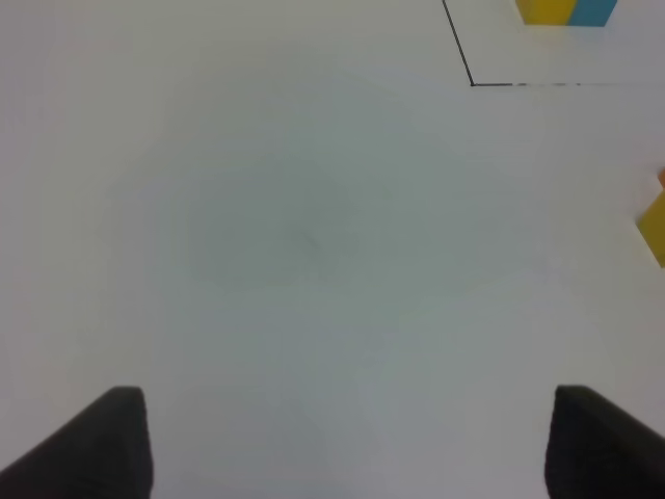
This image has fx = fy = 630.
Q: Depth to the point at (x=105, y=191), please. (in m) Leave out the unit.
A: 0.433
Q: Would you say the point at (x=304, y=133) is behind the point at (x=300, y=304), depth-wise, from the camera's view? (Y/N)
A: Y
Q: What's the as-the-crow-flies distance from the point at (x=105, y=191) to the point at (x=300, y=304) in m? Leave out the unit.
A: 0.158
Q: Are the camera and the point at (x=190, y=178) separated by more than 0.2 meters? (Y/N)
A: Y
